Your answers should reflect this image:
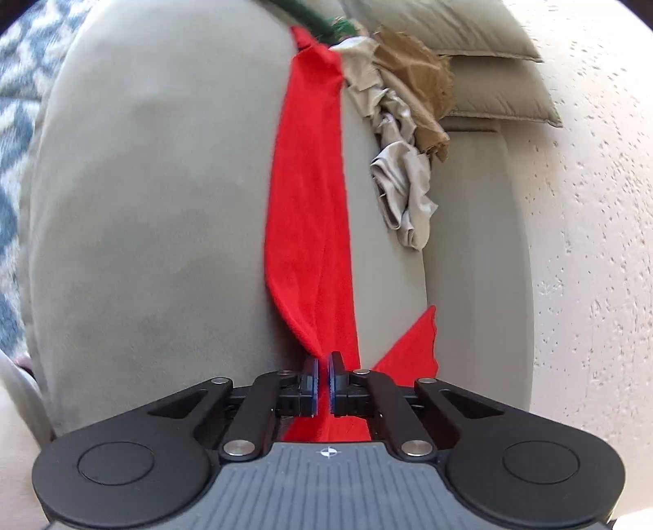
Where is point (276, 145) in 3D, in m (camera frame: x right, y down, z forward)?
(-0.040, -0.103, 0.204)

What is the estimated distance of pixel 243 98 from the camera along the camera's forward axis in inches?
6.90

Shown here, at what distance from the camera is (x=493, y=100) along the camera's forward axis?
504 mm

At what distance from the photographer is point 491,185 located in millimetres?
580

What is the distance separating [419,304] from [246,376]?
0.428 m

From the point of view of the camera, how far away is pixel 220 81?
154 mm

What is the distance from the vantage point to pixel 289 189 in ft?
0.686

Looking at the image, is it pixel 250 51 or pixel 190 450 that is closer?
pixel 190 450

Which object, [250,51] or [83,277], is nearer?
[83,277]

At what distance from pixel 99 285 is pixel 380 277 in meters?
0.332

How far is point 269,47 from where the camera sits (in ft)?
0.677

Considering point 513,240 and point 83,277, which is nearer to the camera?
point 83,277

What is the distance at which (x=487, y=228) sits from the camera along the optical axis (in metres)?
0.579

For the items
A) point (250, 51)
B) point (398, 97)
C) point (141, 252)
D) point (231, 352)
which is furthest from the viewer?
point (398, 97)

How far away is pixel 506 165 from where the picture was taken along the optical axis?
1.905 feet

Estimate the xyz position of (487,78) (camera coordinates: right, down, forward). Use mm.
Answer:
(347, -456, 483)

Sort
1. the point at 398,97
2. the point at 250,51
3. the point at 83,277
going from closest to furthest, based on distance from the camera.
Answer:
1. the point at 83,277
2. the point at 250,51
3. the point at 398,97

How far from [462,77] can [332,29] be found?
14.09 inches

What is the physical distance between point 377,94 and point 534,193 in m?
0.519

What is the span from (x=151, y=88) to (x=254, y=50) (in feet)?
0.397

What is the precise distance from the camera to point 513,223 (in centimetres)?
57.2

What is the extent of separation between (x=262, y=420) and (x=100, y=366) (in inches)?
3.04

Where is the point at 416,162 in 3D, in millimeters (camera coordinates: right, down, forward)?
(127, -184, 413)
